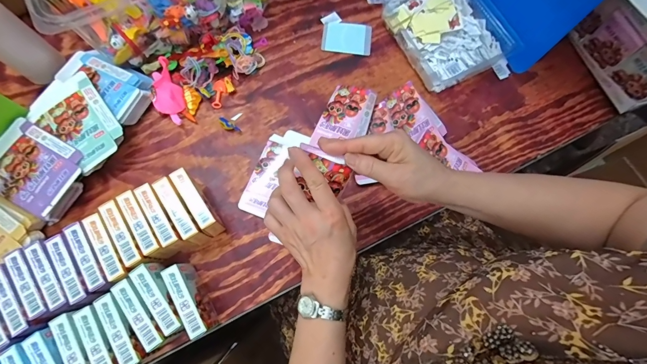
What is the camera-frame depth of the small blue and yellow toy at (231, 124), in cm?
52.4
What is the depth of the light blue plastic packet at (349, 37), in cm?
58.9
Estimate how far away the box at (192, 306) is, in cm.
42.5
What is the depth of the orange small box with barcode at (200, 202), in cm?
45.8
